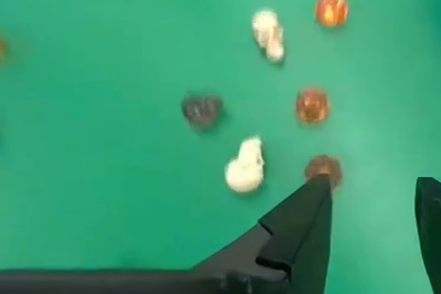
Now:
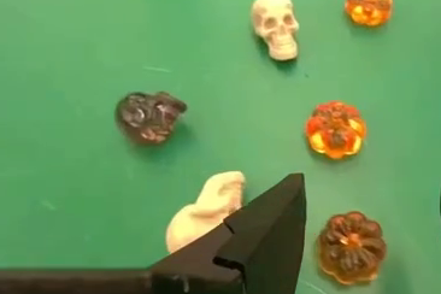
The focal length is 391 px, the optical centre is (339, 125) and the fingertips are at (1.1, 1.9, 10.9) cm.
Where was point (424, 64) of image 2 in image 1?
[372, 52]
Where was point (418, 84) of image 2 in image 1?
[367, 69]
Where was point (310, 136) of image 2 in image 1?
[297, 112]
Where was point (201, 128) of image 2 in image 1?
[232, 111]
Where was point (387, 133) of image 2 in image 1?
[349, 108]
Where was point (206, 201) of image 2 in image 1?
[243, 158]
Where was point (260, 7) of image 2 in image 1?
[257, 25]
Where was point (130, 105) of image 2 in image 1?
[190, 103]
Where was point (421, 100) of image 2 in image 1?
[368, 80]
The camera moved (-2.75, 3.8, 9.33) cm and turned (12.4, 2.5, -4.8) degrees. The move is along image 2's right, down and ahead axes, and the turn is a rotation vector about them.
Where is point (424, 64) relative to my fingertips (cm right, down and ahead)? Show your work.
Match in image 1: (372, 52)
Lens distortion: small
With the camera's turn undone = (372, 52) rotated by (-12.4, -2.5, 4.8) degrees = (357, 140)
Parallax in y = 140 − 64 = 76 px
Pixels from centre = 140 − 125 = 15 px
Depth = (focal length × move down − pixels from centre × move ahead) ÷ parallax = (391 × 3.8 − 15 × 9.33) ÷ 76 = (1485.8 − 139.95) ÷ 76 = 1345.85 ÷ 76 = 17.7 cm
Right of the camera = (x − centre x) × depth ÷ focal length = (424 − 339) × 17.7 ÷ 391 = 3.8 cm
Down from the camera = (y − centre y) × depth ÷ focal length = (64 − 125) × 17.7 ÷ 391 = -2.8 cm
From the fingertips = (right, down, depth) − fingertips = (3.8, -2.8, 17.7) − (1.1, 1.9, 10.9) = (2.7, -4.7, 6.8) cm
Between the fingers? no
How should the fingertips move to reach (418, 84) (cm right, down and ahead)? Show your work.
Match in image 1: (367, 69)
Lens distortion: small
With the camera's turn undone = (367, 69) rotated by (-12.4, -2.5, 4.8) degrees = (351, 156)
Parallax in y = 156 − 84 = 72 px
Pixels from centre = 156 − 125 = 31 px
Depth = (focal length × move down − pixels from centre × move ahead) ÷ parallax = (391 × 3.8 − 31 × 9.33) ÷ 72 = (1485.8 − 289.23) ÷ 72 = 1196.57 ÷ 72 = 16.6 cm
Right of the camera = (x − centre x) × depth ÷ focal length = (418 − 339) × 16.6 ÷ 391 = 3.4 cm
Down from the camera = (y − centre y) × depth ÷ focal length = (84 − 125) × 16.6 ÷ 391 = -1.7 cm
From the fingertips = (right, down, depth) − fingertips = (3.4, -1.7, 16.6) − (1.1, 1.9, 10.9) = (2.3, -3.6, 5.7) cm
Between the fingers? no
